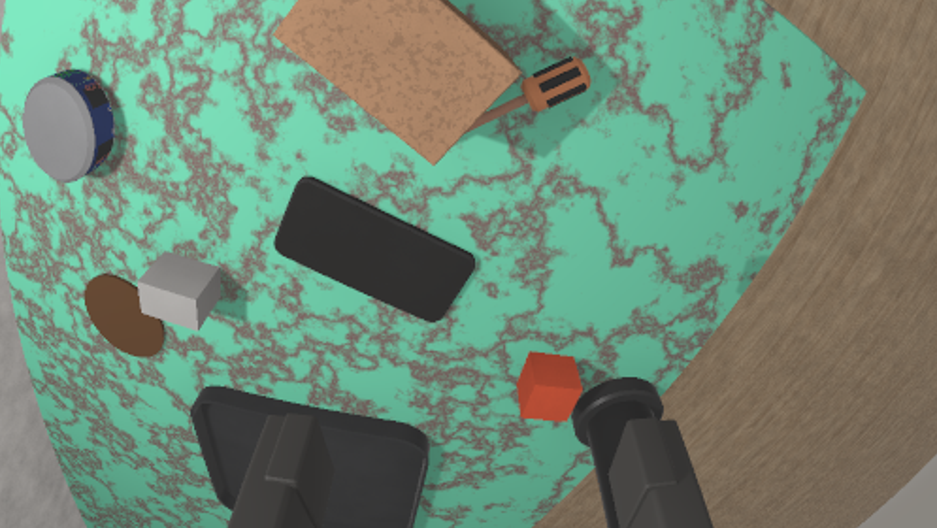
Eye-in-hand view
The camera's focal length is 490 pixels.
1. Sideways and up-down adjustment to point the claw at the box near (396, 48) (metres)? Use a full sentence.
The lateral and vertical move bringing the gripper in line with the box near (396, 48) is 0.036 meters to the left and 0.068 meters up.
2. Please report the distance between the fingertips and the coaster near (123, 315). (in metres) Use a full sentence.
Measured from the fingertips, the coaster is 0.437 meters away.
3. Estimate how far the block near (180, 289) sits to the left or right of the gripper tips. (in metres) Use a full sentence.
The side offset from the fingertips to the block near (180, 289) works out to 0.225 meters to the left.
